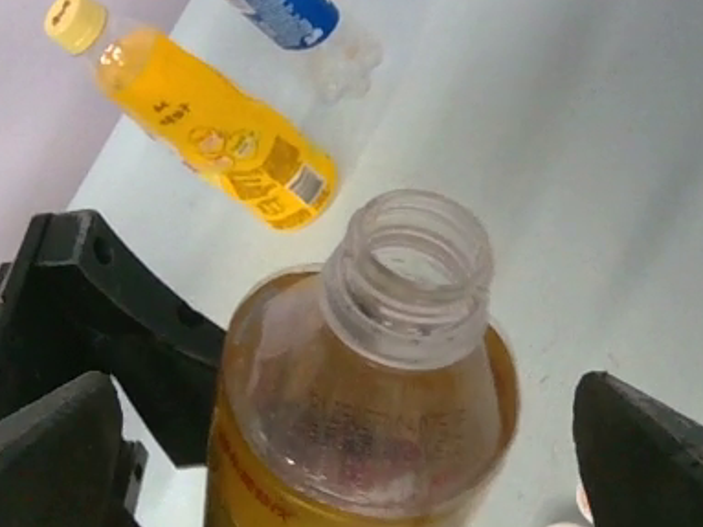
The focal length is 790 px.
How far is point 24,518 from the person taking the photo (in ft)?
0.350

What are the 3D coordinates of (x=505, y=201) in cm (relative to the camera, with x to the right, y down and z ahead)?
(9.2, -3.7, 47.8)

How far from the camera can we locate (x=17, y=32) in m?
0.727

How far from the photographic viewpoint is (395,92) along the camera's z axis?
571mm

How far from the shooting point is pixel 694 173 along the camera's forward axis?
1.369 ft

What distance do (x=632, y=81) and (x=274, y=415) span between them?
0.383 m

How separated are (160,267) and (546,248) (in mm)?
326

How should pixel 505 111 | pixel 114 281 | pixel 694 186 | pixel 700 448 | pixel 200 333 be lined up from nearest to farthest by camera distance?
pixel 700 448 < pixel 114 281 < pixel 200 333 < pixel 694 186 < pixel 505 111

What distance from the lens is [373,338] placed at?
0.474 feet

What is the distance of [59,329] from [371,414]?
9.4 centimetres

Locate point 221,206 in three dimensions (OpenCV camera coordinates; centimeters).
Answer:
(-10.3, -4.4, 62.6)

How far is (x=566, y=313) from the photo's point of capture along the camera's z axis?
42.5cm

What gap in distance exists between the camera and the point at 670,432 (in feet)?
0.353

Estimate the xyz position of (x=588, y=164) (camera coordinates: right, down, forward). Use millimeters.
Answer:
(136, -57, 457)

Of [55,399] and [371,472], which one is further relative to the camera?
[371,472]

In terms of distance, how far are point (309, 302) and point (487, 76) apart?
1.330 feet

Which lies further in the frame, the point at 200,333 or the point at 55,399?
the point at 200,333

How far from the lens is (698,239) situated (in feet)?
1.318

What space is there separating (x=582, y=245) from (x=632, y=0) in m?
0.164

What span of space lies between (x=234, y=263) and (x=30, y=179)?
300mm

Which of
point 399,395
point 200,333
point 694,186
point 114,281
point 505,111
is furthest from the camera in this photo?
point 505,111

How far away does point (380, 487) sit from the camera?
0.151 meters

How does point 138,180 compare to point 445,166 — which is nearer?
point 445,166
